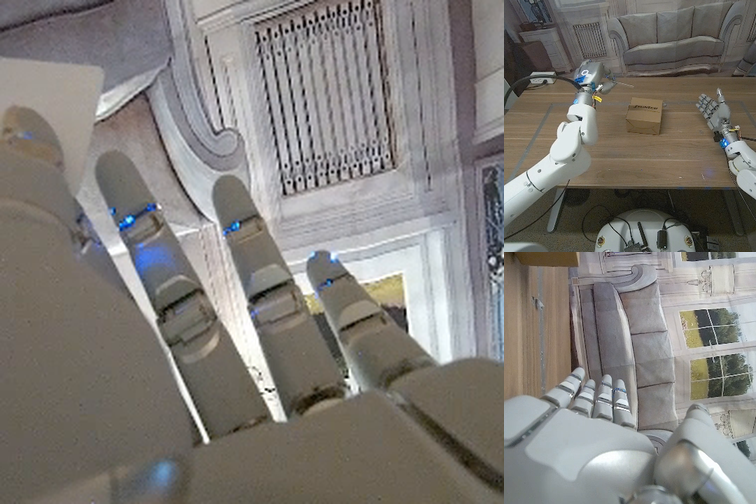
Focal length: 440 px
- What's the distance from my viewpoint to the point at (483, 108)? Report lengths in m.
= 0.580
- Now find how far the point at (307, 192) is from the point at (305, 116). Report lengths in m.
= 0.081
- what depth is the point at (28, 55) at
Report lengths in m.
= 0.522
- What depth would a depth sensor at the camera report for the point at (305, 116)? Report lengths in m.
= 0.564
